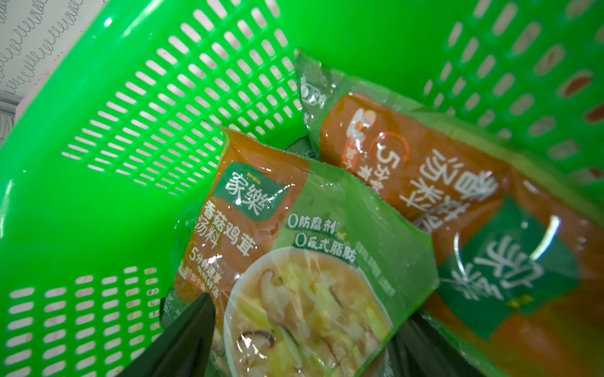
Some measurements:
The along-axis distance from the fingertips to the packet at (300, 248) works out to 7 mm.
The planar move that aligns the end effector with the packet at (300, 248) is 1 mm right and 24 mm up.
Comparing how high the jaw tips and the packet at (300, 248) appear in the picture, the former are lower.
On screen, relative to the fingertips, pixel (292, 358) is lower.
